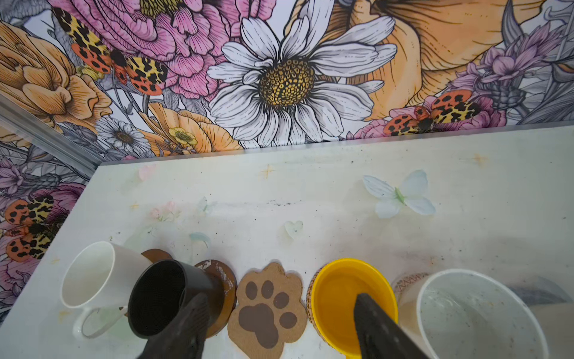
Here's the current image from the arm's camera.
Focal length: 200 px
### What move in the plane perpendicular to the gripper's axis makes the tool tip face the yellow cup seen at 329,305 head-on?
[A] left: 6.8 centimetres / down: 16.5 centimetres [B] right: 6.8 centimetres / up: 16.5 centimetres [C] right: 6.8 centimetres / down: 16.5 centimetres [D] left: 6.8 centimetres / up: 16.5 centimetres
C

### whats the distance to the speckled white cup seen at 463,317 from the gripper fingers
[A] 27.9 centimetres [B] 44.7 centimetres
A

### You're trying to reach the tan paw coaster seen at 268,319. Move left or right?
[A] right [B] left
B

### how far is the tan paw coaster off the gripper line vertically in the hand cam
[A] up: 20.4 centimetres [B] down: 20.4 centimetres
B

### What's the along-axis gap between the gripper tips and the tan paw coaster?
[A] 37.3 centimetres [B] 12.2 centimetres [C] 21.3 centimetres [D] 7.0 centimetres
B

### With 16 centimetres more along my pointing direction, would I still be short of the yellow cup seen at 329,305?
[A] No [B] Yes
A

